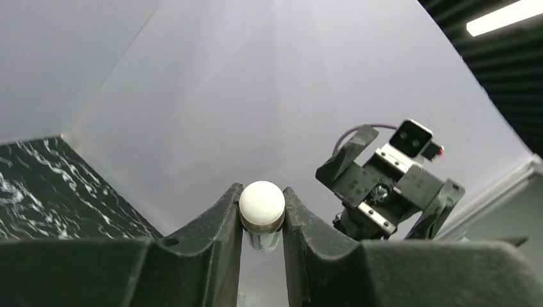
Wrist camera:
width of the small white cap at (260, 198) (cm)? About 1.8 centimeters
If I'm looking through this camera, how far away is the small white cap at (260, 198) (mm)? About 108 millimeters
